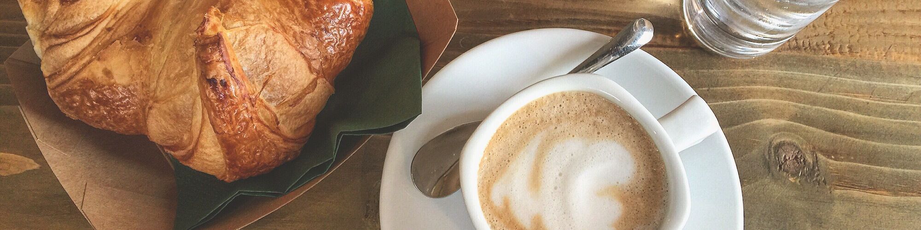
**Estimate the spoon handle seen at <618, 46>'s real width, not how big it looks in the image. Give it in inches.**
That'd be about 0.4 in.

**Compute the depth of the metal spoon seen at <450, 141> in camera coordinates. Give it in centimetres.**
Its depth is about 29.3 cm.

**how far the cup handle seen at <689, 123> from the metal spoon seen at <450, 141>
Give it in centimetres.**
I'd say 10.5 cm.

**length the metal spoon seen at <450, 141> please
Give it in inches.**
I'd put the metal spoon seen at <450, 141> at 5.1 in.

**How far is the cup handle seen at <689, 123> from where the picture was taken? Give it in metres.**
Maybe 0.253 m.

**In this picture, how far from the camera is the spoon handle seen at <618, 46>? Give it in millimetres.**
Close to 277 mm.

